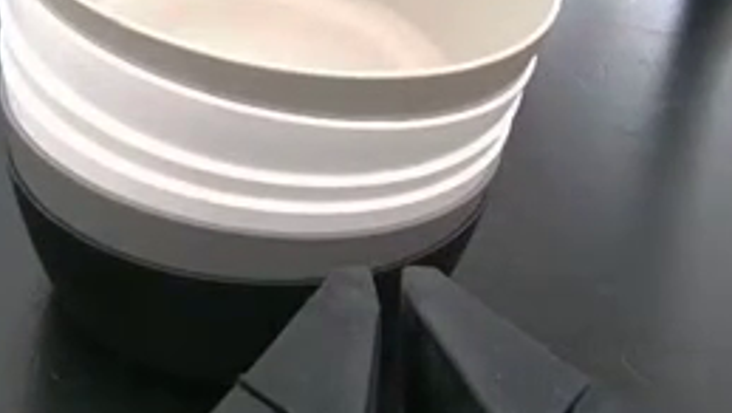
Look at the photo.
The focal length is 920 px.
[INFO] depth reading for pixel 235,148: 21.5 cm.
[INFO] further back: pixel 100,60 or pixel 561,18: Pixel 561,18.
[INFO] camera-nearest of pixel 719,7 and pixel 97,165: Pixel 97,165.
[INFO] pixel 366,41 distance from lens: 32.9 cm.
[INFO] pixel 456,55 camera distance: 30.6 cm.
